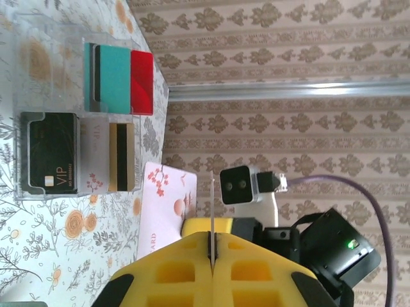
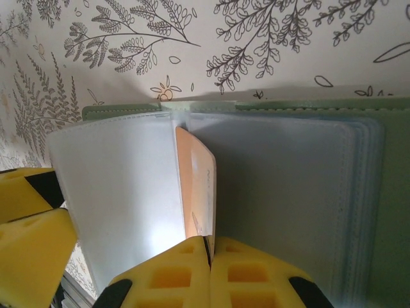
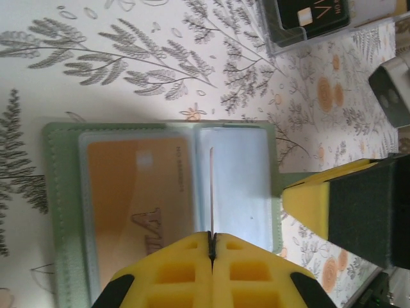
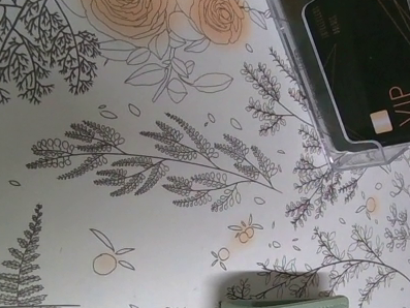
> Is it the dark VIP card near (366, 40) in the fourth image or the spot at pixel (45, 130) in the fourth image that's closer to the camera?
The spot at pixel (45, 130) in the fourth image
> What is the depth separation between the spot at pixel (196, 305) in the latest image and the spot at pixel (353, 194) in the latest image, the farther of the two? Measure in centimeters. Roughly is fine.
6 cm
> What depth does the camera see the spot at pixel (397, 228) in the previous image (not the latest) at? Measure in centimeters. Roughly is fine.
13 cm
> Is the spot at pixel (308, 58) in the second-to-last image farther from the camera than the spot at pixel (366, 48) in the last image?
Yes
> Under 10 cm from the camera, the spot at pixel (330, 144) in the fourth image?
No
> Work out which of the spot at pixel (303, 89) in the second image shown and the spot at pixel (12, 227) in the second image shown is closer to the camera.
The spot at pixel (303, 89) in the second image shown
